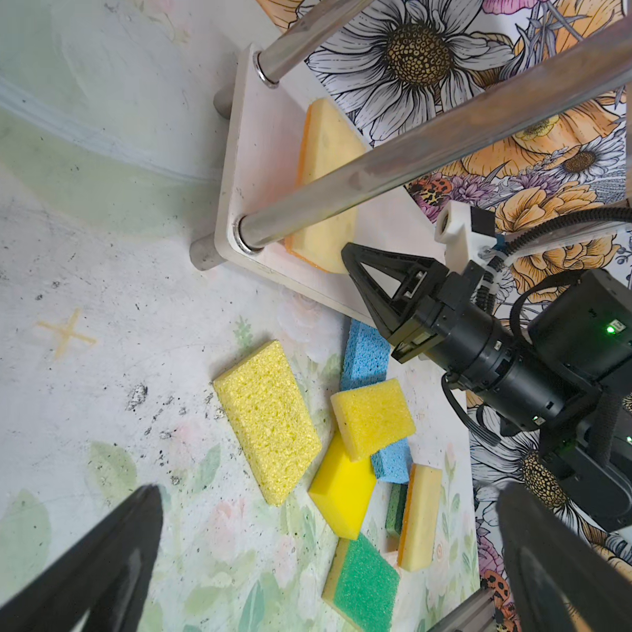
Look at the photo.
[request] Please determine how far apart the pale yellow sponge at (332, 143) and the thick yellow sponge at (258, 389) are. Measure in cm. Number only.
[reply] 20.7
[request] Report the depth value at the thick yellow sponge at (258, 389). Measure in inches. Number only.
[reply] 12.6
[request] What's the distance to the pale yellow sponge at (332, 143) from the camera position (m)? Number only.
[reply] 0.289
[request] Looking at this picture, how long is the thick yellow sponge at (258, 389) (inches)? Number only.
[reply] 4.8
